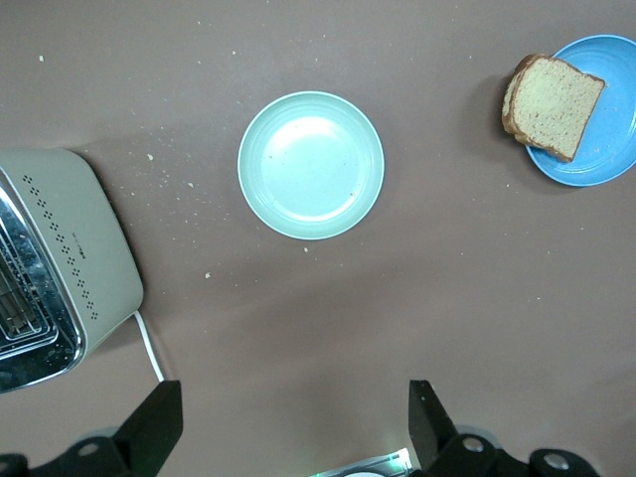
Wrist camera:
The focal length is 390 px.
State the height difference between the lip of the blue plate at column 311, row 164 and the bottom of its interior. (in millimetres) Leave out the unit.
17

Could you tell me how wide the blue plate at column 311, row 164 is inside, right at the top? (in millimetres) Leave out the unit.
186

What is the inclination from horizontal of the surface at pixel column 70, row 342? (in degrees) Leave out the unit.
15

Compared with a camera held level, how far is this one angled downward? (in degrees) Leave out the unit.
78

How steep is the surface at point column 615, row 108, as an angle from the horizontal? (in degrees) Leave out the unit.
2

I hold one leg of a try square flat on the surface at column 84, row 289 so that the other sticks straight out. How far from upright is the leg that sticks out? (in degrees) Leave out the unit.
87

